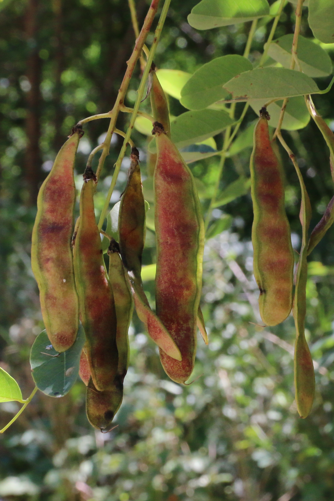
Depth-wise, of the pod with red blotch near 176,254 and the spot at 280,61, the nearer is the pod with red blotch near 176,254.
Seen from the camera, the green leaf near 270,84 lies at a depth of 23.0 cm.
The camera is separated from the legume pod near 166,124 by 24.6 cm.
